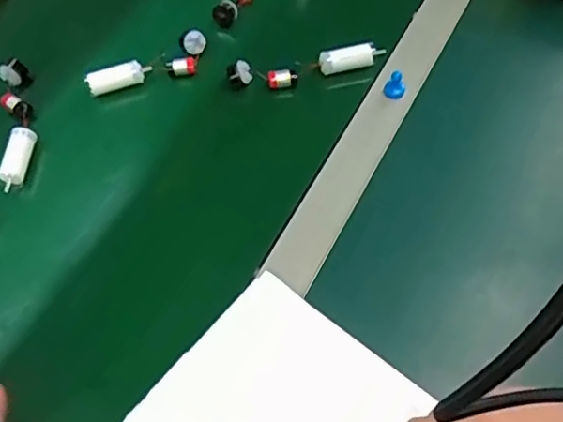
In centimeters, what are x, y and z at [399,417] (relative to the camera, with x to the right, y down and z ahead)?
(8.0, 14.0, 40.0)

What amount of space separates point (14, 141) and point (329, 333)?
0.322 metres

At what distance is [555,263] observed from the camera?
0.435 m

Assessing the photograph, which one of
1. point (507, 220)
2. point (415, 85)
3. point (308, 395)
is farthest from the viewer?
point (415, 85)

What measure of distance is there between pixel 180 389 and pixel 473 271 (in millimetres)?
236

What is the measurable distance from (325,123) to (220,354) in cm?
26.4

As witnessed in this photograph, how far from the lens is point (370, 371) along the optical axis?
413 millimetres

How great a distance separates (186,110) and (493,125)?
29.3cm

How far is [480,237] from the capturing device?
47.8 centimetres

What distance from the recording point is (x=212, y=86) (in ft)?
1.919

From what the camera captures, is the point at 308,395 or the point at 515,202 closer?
the point at 308,395

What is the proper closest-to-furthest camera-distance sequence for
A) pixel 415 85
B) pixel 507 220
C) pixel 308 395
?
pixel 308 395, pixel 507 220, pixel 415 85

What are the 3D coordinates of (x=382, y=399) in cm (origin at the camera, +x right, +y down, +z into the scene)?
(6.9, 12.9, 40.6)

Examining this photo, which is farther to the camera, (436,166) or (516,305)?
(436,166)

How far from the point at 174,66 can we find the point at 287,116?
0.385 feet

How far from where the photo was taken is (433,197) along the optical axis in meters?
0.528

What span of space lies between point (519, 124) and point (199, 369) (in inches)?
13.70

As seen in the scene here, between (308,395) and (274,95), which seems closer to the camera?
(308,395)

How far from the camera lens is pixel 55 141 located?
1.835 ft

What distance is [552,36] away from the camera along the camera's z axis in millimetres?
585

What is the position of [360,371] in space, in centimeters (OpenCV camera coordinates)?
(5.5, 11.2, 41.3)

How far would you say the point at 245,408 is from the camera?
1.328ft

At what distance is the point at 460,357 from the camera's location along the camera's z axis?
0.414 m
